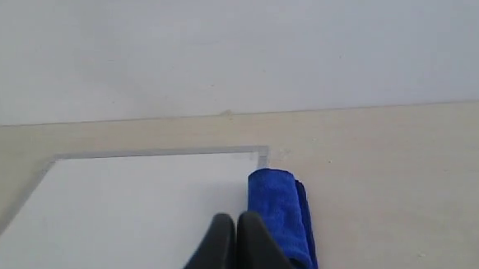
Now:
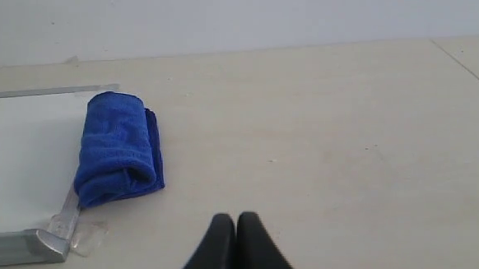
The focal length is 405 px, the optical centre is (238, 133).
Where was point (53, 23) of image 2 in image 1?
[212, 85]
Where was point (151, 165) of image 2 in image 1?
[307, 254]
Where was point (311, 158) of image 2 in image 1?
[461, 255]
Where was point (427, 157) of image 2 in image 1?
out of view
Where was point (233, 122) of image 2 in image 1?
[378, 199]
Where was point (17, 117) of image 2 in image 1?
[190, 177]
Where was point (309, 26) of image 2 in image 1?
[458, 83]
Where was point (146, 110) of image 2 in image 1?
[296, 183]
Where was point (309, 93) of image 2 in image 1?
[458, 167]
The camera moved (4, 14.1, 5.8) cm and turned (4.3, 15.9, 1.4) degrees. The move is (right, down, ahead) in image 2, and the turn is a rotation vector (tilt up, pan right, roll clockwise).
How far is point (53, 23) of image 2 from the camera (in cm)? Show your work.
Same point in image 1: (212, 85)
Lens distortion: small
Without the rotation = (212, 85) rotated by (-4.3, -15.9, -1.4) degrees = (94, 116)
Shift in y = 116 − 23 = 93 px
Pixels from centre = 116 − 133 = -17 px
Depth = (focal length × move down − pixels from centre × move ahead) ÷ shift = (405 × 14.1 − (-17) × 5.8) ÷ 93 = (5710.5 − (-98.6)) ÷ 93 = 5809.1 ÷ 93 = 62.5 cm
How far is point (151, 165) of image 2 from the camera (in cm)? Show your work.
Same point in image 1: (307, 254)
Lens distortion: small
Without the rotation = (307, 254) rotated by (-4.3, -15.9, -1.4) degrees = (197, 286)
Shift in y = 286 − 165 = 121 px
Pixels from centre = 286 − 133 = 153 px
Depth = (focal length × move down − pixels from centre × move ahead) ÷ shift = (405 × 14.1 − 153 × 5.8) ÷ 121 = (5710.5 − 887.4) ÷ 121 = 4823.1 ÷ 121 = 39.9 cm
